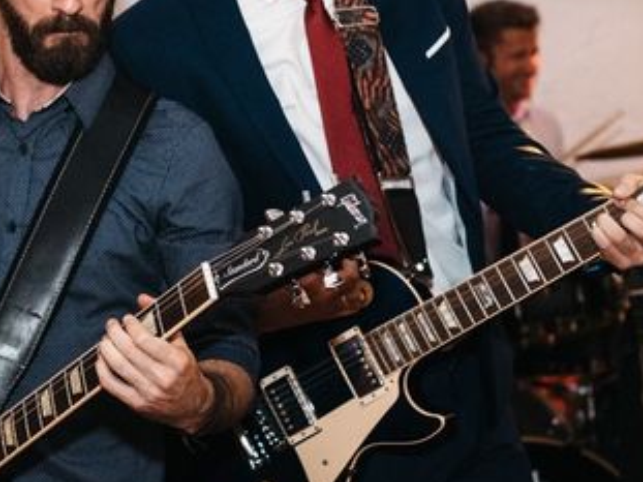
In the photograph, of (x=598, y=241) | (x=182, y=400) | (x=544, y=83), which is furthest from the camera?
(x=544, y=83)

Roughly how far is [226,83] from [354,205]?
26.3 inches

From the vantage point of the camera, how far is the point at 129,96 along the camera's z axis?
7.45 feet

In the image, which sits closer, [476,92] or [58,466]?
[58,466]

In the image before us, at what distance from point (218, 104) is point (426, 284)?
44 centimetres

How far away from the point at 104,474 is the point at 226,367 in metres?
0.24

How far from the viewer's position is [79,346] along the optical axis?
7.19 feet

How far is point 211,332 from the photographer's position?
2.16 meters

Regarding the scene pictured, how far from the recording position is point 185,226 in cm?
219

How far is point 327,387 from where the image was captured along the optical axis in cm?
252

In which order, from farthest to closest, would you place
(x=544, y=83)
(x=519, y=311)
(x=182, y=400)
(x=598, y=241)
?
(x=544, y=83)
(x=519, y=311)
(x=598, y=241)
(x=182, y=400)

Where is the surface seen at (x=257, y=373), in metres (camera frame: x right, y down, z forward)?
(-0.09, 0.18, 2.20)

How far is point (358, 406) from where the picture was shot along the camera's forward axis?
8.15ft

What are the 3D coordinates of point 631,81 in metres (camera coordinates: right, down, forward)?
(1.02, -0.53, 5.34)

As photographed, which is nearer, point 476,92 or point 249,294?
point 249,294

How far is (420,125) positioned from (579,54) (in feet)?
9.19

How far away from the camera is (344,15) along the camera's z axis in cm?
263

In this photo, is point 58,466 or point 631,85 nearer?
point 58,466

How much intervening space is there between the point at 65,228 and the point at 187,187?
177mm

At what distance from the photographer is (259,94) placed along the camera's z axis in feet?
8.34

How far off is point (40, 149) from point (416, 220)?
0.63 m

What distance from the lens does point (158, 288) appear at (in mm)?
2256

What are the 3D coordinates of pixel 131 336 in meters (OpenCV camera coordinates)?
(-0.23, 0.11, 1.90)
